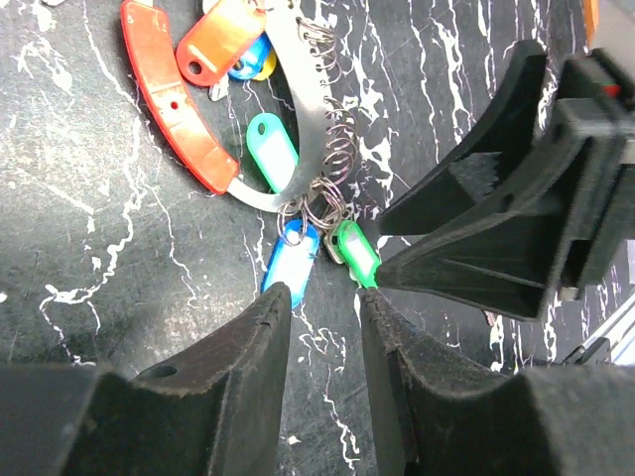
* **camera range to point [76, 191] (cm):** 16.4
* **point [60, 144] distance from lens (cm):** 16.1
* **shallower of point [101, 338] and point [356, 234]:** point [101, 338]
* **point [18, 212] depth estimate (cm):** 15.3
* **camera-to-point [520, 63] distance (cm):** 18.7
